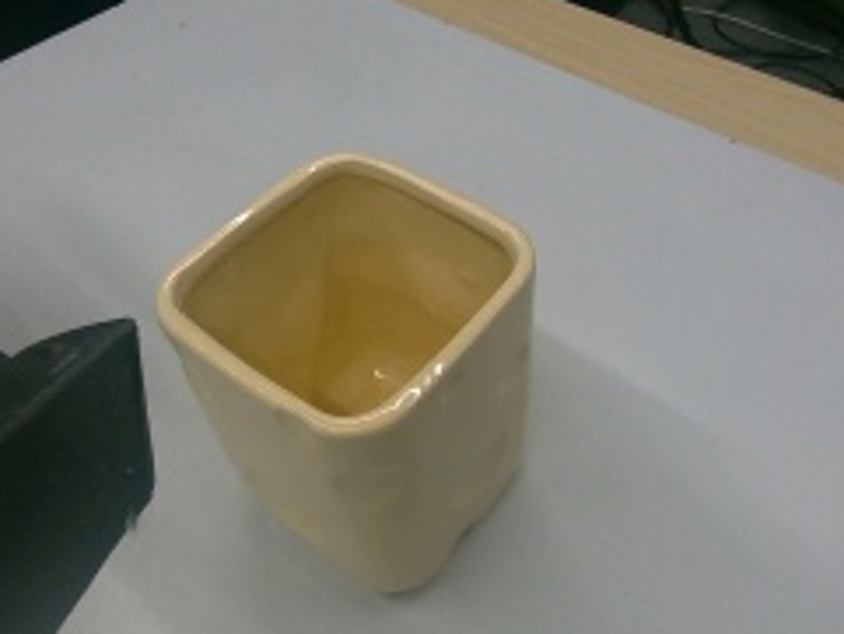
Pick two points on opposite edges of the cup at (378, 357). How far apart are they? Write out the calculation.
Actual span ≈ 11.9 cm
Opposite edges: (225, 229), (513, 469)
Span in pixels = √((513 − 225)² + (469 − 229)²) = 375 px
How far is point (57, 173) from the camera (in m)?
0.413
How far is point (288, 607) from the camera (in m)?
0.251
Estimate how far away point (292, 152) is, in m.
0.414
